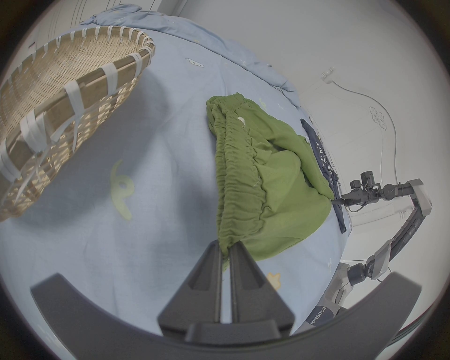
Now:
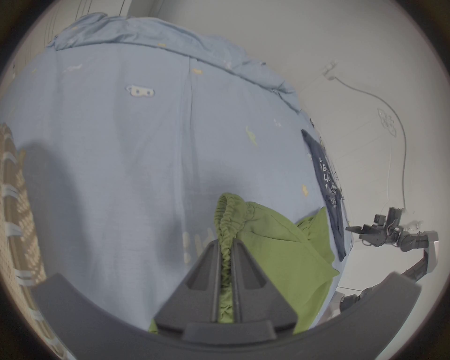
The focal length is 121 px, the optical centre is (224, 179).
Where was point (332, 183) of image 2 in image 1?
[328, 165]
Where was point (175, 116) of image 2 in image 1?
[219, 80]
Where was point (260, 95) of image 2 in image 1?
[267, 87]
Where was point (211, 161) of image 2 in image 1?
hidden
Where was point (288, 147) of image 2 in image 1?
[289, 123]
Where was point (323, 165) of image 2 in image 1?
[320, 148]
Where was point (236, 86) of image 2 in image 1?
[250, 78]
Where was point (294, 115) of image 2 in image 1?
[294, 109]
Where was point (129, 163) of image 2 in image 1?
[199, 89]
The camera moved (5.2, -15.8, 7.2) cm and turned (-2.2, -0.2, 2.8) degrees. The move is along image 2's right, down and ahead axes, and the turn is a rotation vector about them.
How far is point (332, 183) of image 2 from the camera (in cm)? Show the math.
Match in image 1: (328, 165)
Lens distortion: too large to triangulate
Depth by eye: about 51.1 cm
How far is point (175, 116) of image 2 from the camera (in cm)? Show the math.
Match in image 1: (219, 80)
Lens distortion: too large to triangulate
Depth by eye: about 17.2 cm
